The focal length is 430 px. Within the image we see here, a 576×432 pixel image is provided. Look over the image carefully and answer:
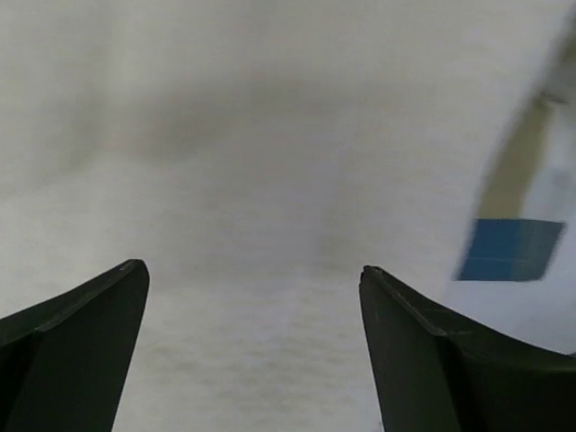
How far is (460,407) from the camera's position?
7.1 centimetres

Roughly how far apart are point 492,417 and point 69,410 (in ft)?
0.273

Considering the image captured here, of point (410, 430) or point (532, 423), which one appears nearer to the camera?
point (532, 423)

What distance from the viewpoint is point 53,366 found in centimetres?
8.2

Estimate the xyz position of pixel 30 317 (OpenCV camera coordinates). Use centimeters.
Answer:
(-5.5, 2.2, 8.8)

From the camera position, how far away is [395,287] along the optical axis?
0.380 feet

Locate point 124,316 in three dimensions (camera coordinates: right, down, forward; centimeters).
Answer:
(-4.8, 3.0, 12.3)

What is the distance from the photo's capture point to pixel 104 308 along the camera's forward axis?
0.354 ft

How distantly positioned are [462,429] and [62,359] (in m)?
0.078

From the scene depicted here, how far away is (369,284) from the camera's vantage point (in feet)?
0.447

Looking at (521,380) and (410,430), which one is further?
(410,430)

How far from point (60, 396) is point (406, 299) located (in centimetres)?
8.2

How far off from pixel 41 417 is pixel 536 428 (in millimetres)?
83

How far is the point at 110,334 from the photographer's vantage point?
111 mm

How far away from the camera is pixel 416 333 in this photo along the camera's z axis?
9.2cm

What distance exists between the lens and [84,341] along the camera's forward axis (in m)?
0.096

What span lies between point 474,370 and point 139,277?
0.104 meters

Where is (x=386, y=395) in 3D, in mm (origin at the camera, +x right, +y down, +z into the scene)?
(27, 49, 115)

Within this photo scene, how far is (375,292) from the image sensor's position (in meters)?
0.128
